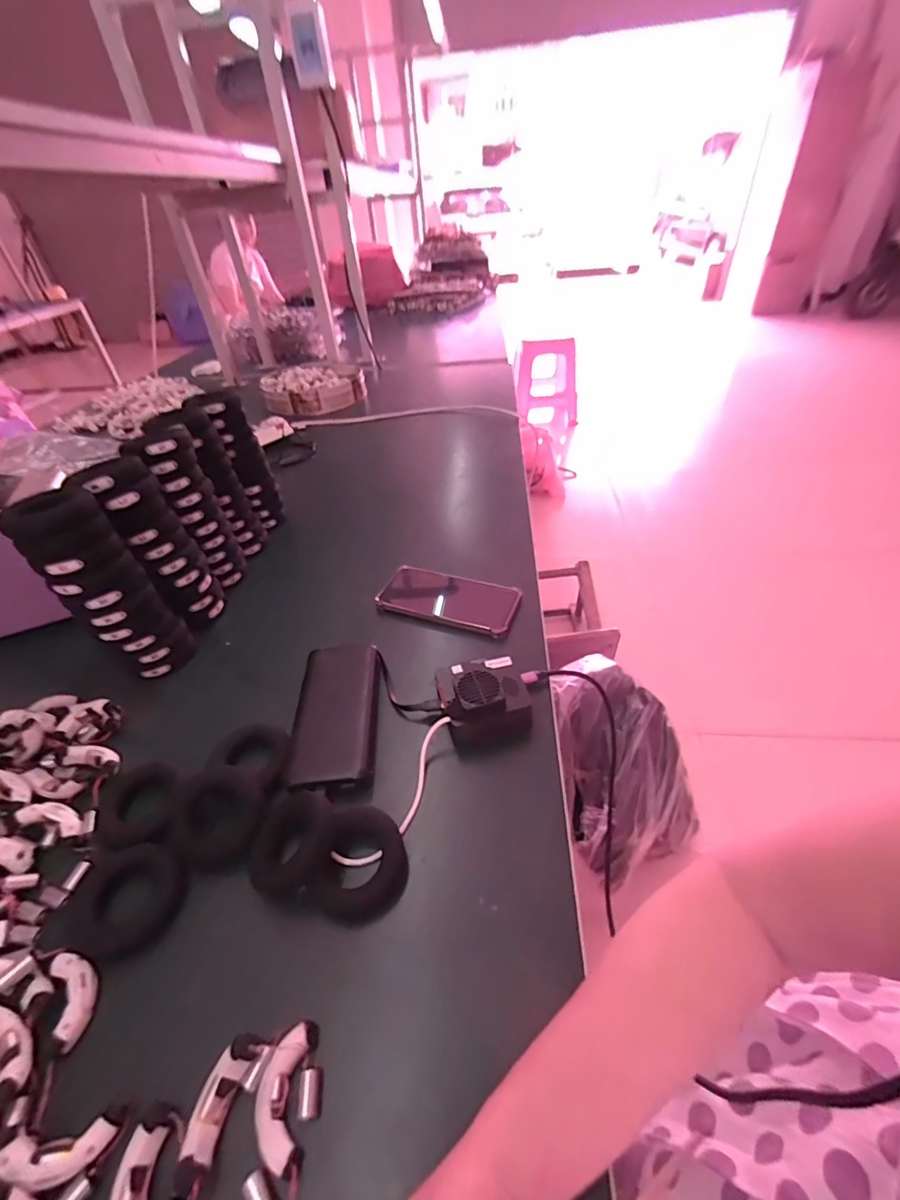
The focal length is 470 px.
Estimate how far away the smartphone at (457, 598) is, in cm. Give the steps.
Opposite edges: (385, 586), (515, 617)
Actual size across the view ≈ 16.6 cm
Apparent size = √((515 − 385)² + (617 − 586)²) = 134 px
Distance from the camera = focal length × actual size / apparent size = 470 × 16.6 / 134 = 58.2 cm
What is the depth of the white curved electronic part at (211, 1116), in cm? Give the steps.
Opposite edges: (249, 1033), (175, 1199)
Actual size across the view ≈ 10.1 cm
Apparent size = √((249 − 175)² + (1199 − 1033)²) = 182 px
Distance from the camera = focal length × actual size / apparent size = 470 × 10.1 / 182 = 26.1 cm
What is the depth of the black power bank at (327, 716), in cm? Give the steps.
Opposite edges: (338, 646), (328, 787)
Actual size across the view ≈ 13.6 cm
Apparent size = √((338 − 328)² + (787 − 646)²) = 141 px
Distance from the camera = focal length × actual size / apparent size = 470 × 13.6 / 141 = 45.3 cm
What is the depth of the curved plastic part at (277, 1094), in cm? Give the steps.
Opposite edges: (313, 1023), (290, 1196)
Actual size across the view ≈ 9.8 cm
Apparent size = √((313 − 290)² + (1196 − 1023)²) = 175 px
Distance from the camera = focal length × actual size / apparent size = 470 × 9.8 / 175 = 26.3 cm
